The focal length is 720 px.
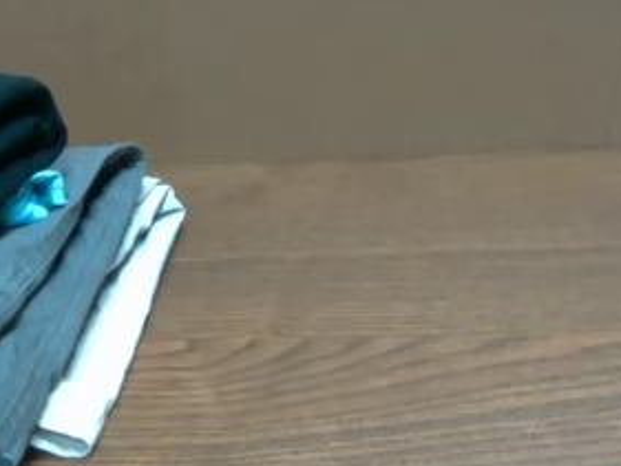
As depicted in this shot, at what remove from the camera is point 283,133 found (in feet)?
2.002

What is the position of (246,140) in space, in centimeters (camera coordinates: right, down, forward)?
(-5.6, -7.9, 61.4)

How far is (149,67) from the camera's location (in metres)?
0.578

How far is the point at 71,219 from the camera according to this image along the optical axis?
401 millimetres

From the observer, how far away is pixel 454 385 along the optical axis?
1.192 feet

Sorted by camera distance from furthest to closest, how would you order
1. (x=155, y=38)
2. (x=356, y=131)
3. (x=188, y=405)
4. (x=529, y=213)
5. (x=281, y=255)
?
(x=356, y=131), (x=155, y=38), (x=529, y=213), (x=281, y=255), (x=188, y=405)

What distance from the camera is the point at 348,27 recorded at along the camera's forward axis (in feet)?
1.851

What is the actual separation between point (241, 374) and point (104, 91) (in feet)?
1.041

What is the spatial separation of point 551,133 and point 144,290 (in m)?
0.370

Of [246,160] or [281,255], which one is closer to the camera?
[281,255]

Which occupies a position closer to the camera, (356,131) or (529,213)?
(529,213)

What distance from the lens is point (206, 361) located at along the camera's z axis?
386 millimetres

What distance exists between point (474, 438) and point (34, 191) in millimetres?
264

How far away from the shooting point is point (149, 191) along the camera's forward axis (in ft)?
1.620

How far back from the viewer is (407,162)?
2.009ft

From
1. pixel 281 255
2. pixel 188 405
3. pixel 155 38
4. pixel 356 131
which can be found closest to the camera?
pixel 188 405

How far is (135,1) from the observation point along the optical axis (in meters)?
0.550

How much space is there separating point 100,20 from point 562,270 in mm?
386

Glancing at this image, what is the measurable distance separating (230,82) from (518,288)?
285mm

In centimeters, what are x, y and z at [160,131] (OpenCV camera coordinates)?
(-12.9, -8.7, 60.8)

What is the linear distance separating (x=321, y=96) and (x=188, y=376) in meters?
0.297

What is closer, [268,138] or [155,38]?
[155,38]

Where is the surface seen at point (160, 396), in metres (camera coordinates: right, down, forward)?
(-0.077, 0.084, 0.361)
